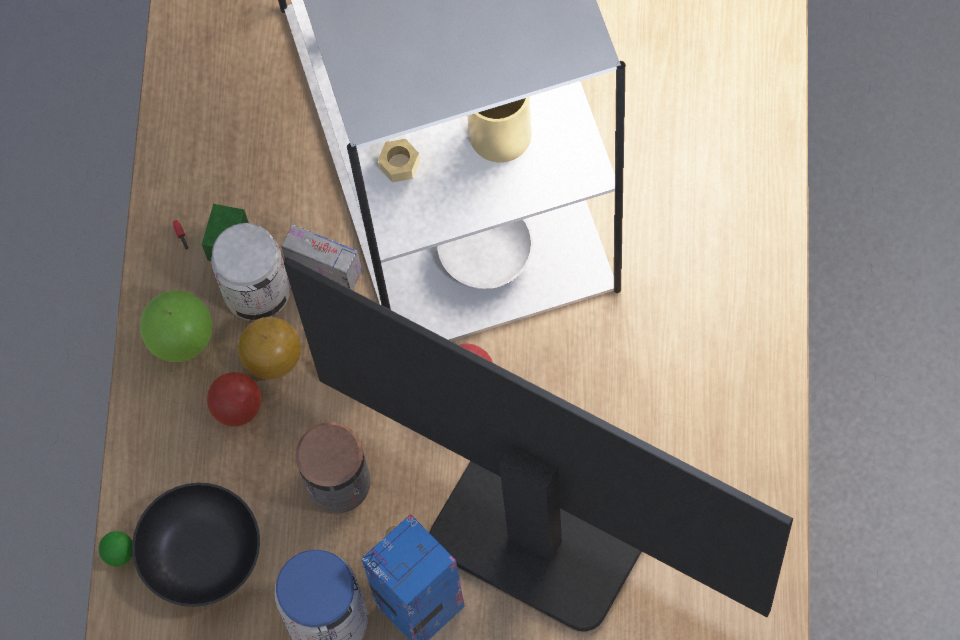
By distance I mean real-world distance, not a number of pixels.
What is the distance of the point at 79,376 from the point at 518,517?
1265 millimetres

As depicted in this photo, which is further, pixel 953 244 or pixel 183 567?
pixel 953 244

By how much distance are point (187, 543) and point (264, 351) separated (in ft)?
0.77

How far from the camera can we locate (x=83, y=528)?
3725 mm

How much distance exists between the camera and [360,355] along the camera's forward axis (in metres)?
2.61

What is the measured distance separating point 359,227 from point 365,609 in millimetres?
470

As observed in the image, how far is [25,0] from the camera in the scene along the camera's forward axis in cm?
405.0

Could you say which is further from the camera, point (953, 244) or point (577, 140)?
point (953, 244)

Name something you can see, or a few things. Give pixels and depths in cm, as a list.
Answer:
- monitor (540, 470): 257.9 cm
- ball (234, 399): 285.6 cm

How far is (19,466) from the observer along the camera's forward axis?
376.4 cm

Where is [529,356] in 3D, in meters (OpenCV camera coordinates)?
(0.057, 0.042, 2.923)

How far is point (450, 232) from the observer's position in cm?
266.7

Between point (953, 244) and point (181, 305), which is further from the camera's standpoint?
point (953, 244)

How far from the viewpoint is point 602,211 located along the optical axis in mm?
2985

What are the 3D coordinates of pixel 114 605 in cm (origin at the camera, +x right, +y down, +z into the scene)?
(-41.0, 32.0, 283.8)

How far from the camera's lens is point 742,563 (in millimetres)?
2536

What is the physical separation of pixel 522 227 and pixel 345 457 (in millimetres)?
372

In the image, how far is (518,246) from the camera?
9.700 feet
